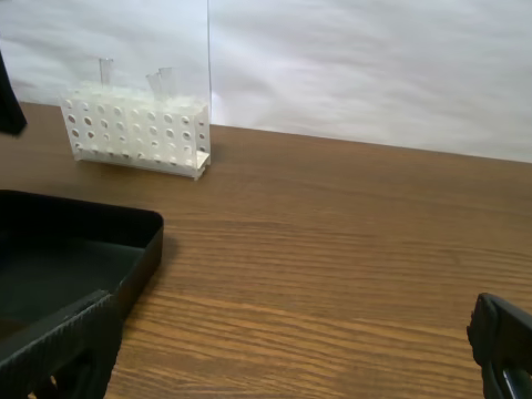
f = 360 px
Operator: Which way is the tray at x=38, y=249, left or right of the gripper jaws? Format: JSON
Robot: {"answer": "left"}
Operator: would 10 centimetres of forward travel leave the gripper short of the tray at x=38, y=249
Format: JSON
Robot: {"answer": true}
